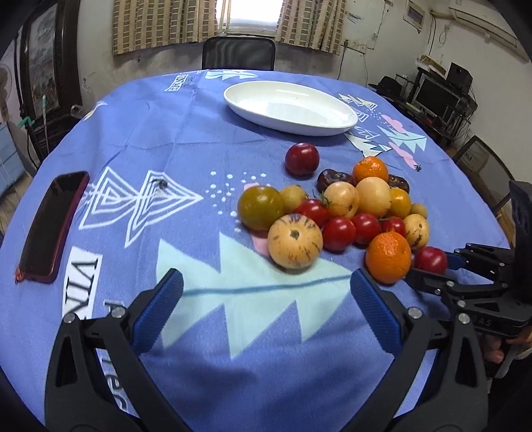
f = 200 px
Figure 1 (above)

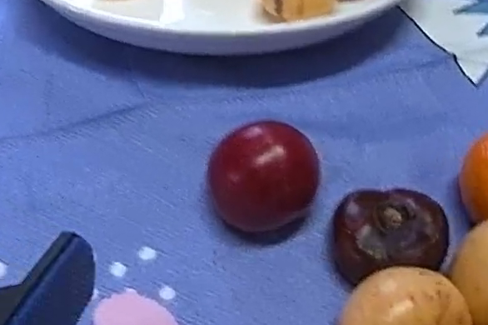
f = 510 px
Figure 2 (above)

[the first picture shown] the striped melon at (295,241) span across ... 41 millimetres
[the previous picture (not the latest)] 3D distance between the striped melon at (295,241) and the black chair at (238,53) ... 1234 millimetres
